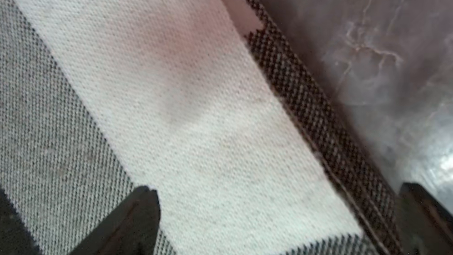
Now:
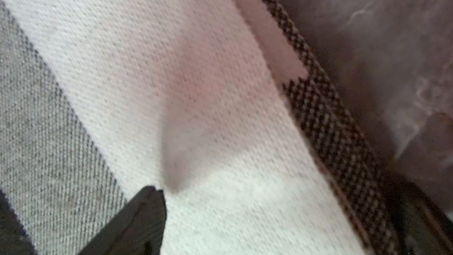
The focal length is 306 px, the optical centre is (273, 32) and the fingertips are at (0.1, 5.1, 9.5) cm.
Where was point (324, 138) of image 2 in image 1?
[278, 73]
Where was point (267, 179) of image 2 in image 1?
[234, 109]
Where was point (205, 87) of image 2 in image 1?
[182, 41]
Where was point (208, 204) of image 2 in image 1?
[187, 143]
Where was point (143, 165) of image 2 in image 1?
[131, 119]
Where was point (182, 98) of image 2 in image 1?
[164, 53]
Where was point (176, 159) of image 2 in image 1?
[159, 107]
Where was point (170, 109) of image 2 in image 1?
[153, 64]
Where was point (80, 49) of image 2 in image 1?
[73, 23]
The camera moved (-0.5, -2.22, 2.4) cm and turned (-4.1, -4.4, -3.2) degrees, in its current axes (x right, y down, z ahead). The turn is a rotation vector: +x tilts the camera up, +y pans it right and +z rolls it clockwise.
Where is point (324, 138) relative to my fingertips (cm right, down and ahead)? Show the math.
Same point in image 1: (278, 73)
Lens distortion: small
Without the rotation = (278, 73) rotated by (4.1, 4.4, 3.2) degrees = (300, 52)
Disparity in y = 52 - 138 = -86 px
Pixels from centre = 52 - 32 = 20 px
Depth = (focal length * move down - pixels from centre * move ahead) / disparity = (306 * (-2.22) - 20 * 2.4) / (-86) = (-679.32 - 48) / (-86) = -727.32 / (-86) = 8.5 cm
Right of the camera ~ 1.4 cm
Down from the camera ~ 2.7 cm
Offset = (right, down, depth) - fingertips = (1.4, 2.7, 8.5) - (0.1, 5.1, 9.5) = (1.3, -2.4, -1.0) cm
Is that point where the fingertips would close? no
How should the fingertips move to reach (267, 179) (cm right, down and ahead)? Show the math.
Same point in image 1: (234, 109)
Lens distortion: small
Without the rotation = (234, 109) rotated by (4.1, 4.4, 3.2) degrees = (255, 84)
Disparity in y = 84 - 179 = -95 px
Pixels from centre = 84 - 32 = 52 px
Depth = (focal length * move down - pixels from centre * move ahead) / disparity = (306 * (-2.22) - 52 * 2.4) / (-95) = (-679.32 - 124.8) / (-95) = -804.12 / (-95) = 8.5 cm
Right of the camera ~ -0.2 cm
Down from the camera ~ 3.8 cm
Offset = (right, down, depth) - fingertips = (-0.2, 3.8, 8.5) - (0.1, 5.1, 9.5) = (-0.3, -1.3, -1.0) cm
Is that point where the fingertips would close? maybe
